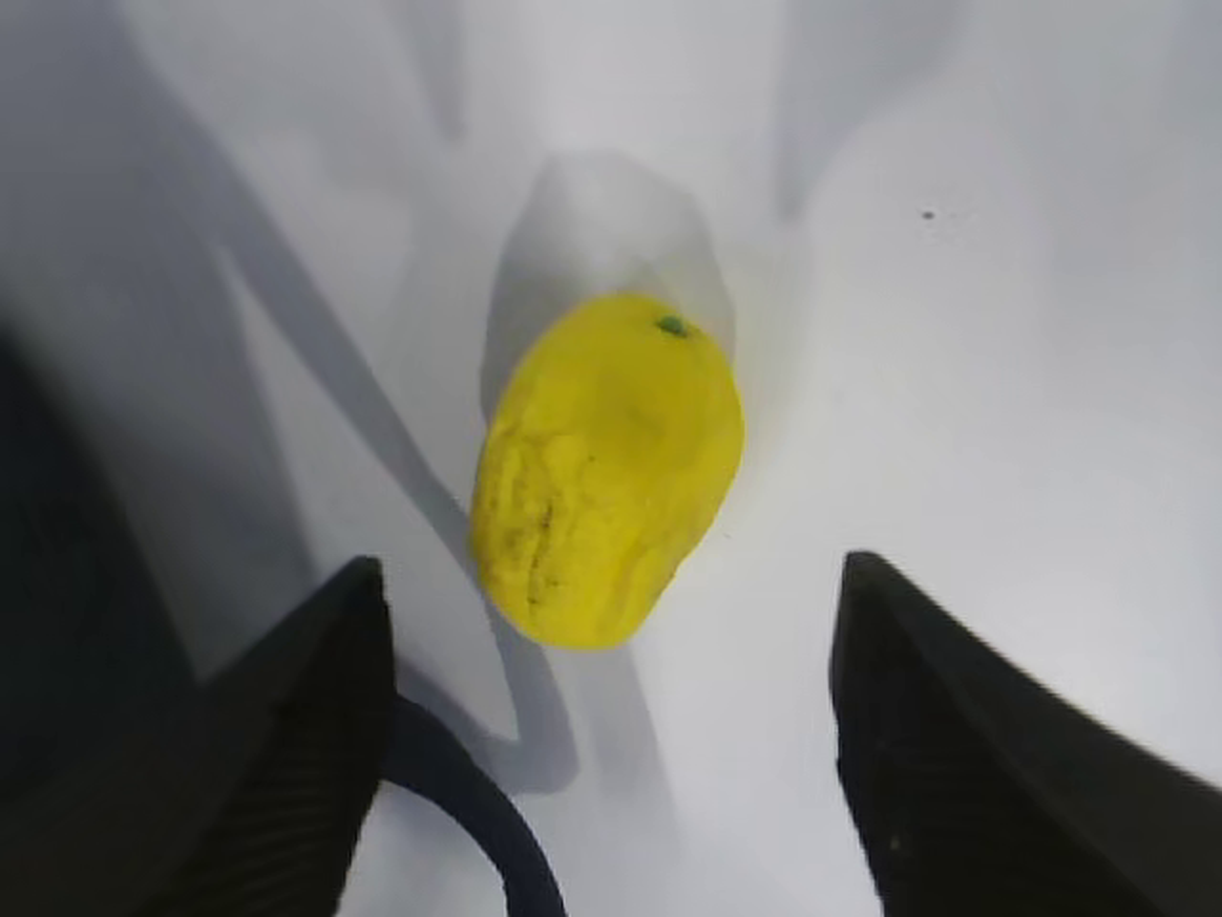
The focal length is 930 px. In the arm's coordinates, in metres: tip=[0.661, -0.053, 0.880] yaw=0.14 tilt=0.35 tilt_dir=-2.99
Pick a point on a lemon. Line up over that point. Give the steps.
Lemon: at (608, 465)
Where the gripper would land: (695, 459)
Gap right in the image ≈ -0.014 m
Gap up in the image ≈ -0.001 m
Image right, in the arm's axes = (cos(yaw), sin(yaw)) = (cos(0.14), sin(0.14)) = (0.990, 0.140)
Image up, in the arm's axes = (-sin(yaw), cos(yaw)) = (-0.140, 0.990)
Move = gap right × image right + gap up × image up = -0.014 × (0.990, 0.140) + (-0.001) × (-0.140, 0.990) = (-0.014, -0.003) m
Goal = tip + move = (0.661, -0.053) + (-0.014, -0.003) = (0.647, -0.056) m
Length of the move = √((-0.014)² + (-0.003)²) = 0.014 m
Lined up before the move (within 0.02 m)? 0.014 < 0.02, so yes
